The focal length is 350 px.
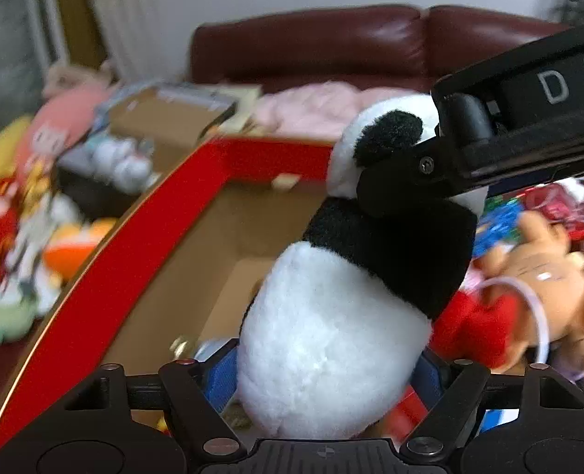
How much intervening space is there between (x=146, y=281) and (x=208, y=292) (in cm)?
15.6

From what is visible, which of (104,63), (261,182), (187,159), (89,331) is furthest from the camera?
(104,63)

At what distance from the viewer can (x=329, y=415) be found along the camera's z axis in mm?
115

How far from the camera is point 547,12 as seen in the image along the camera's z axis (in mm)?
855

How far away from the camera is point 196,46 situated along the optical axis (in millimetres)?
1224

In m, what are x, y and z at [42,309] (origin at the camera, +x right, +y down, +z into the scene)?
(-0.553, 0.145, 0.602)

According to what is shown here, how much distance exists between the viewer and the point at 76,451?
0.049 m

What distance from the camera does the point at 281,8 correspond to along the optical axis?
1.210 meters

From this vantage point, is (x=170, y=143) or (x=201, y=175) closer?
(x=201, y=175)

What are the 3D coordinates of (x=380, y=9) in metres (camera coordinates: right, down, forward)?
(0.286, -0.808, 0.997)

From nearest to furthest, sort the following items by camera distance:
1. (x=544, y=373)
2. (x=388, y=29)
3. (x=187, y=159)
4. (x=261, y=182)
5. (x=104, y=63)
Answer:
(x=544, y=373), (x=187, y=159), (x=261, y=182), (x=388, y=29), (x=104, y=63)

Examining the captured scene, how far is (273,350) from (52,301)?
2.357 ft

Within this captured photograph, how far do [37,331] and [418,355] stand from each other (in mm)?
291

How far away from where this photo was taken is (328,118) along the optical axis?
95.2 centimetres

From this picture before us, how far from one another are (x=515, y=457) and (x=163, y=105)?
110.8cm

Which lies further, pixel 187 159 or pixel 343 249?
pixel 187 159

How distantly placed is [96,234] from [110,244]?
391 millimetres

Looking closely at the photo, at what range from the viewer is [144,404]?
0.086m

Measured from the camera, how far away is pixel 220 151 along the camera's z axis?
0.451m

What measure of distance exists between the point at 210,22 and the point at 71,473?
5.435 feet

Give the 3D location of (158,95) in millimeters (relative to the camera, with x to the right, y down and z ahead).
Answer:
(-437, -461, 1001)

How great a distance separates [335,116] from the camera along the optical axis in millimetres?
964

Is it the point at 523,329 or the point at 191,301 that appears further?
the point at 191,301
